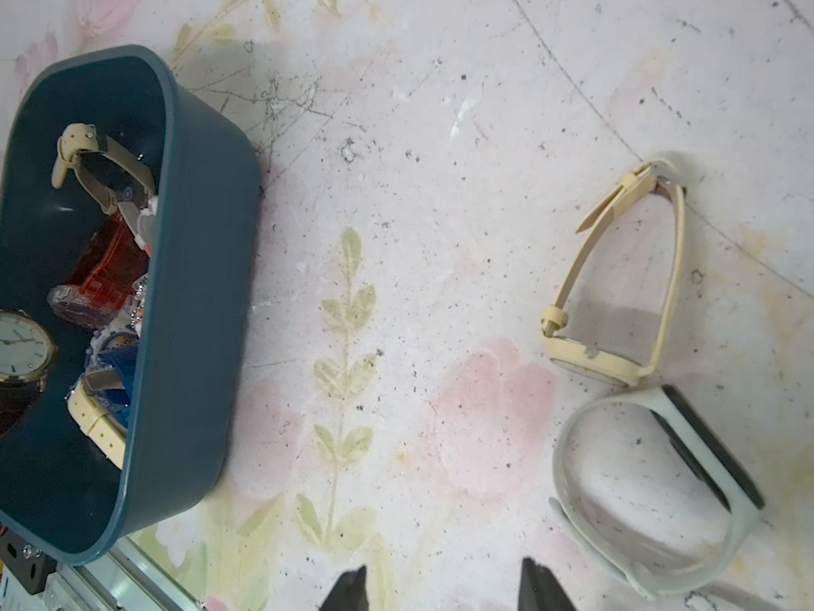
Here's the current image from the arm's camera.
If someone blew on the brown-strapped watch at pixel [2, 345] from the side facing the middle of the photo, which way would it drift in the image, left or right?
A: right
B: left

B

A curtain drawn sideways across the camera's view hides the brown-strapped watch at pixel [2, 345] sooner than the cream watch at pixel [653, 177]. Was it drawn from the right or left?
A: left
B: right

A

